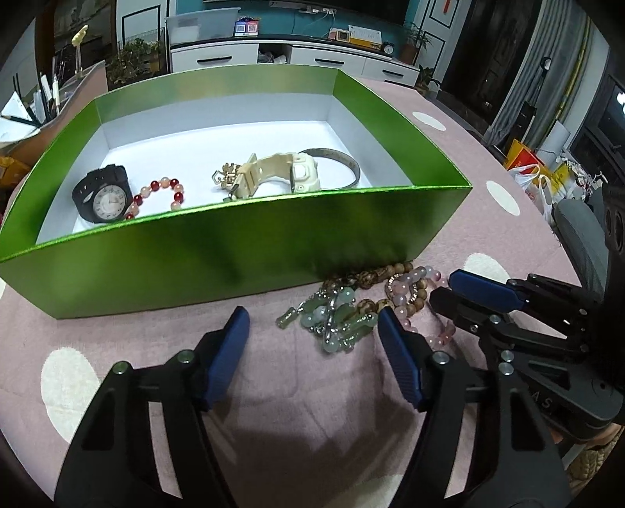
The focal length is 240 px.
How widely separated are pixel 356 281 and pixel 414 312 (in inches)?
1.67

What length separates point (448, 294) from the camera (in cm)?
12.8

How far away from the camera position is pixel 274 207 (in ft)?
0.254

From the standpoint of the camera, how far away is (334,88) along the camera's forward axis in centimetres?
22.3

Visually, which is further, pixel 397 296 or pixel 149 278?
pixel 397 296

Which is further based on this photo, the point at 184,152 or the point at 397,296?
the point at 184,152

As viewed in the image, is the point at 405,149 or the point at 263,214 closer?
the point at 263,214

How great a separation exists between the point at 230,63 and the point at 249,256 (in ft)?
5.710

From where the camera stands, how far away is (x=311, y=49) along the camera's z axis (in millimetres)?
1277

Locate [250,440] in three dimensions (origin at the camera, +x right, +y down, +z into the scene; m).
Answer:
(-0.030, 0.094, 0.086)

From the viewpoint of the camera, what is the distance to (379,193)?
88 millimetres

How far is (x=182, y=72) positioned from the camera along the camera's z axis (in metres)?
0.160

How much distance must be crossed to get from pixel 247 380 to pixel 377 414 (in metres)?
0.071

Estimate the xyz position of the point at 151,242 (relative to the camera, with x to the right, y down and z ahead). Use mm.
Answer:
(-57, -2, 71)

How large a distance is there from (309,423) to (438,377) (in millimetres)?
71

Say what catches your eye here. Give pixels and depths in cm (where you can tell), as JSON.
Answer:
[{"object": "red-and-peach bead bracelet", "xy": [164, 193]}, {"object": "jade-green bead bracelet", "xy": [336, 316]}, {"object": "metal bangle", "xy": [340, 164]}, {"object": "green box", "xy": [234, 250], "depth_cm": 9.1}, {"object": "cream watch", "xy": [273, 174], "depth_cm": 18.0}, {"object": "black watch", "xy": [102, 193]}]

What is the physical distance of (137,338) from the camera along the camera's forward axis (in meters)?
0.102

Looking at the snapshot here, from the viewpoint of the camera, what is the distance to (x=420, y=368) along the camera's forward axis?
2.70 inches
